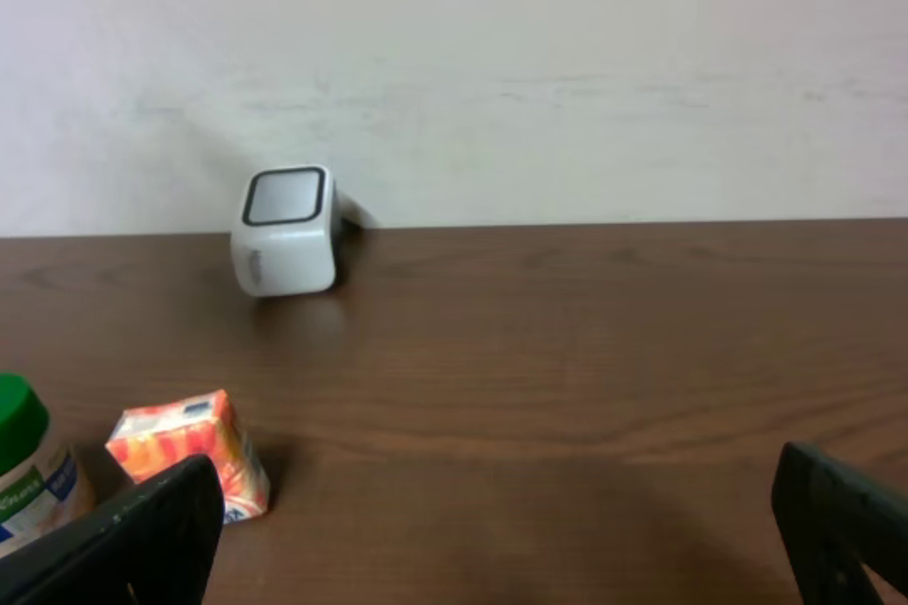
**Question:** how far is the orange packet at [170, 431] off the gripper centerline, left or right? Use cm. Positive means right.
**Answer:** -15.0

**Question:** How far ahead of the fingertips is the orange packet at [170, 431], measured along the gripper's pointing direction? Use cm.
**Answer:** 13.3

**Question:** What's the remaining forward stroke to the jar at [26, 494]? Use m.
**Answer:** 0.125

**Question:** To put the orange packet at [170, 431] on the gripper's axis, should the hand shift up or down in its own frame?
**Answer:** down

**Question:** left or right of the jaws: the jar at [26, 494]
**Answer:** left

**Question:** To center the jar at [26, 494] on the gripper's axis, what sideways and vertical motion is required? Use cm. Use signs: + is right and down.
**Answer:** (-22.5, 12.3)

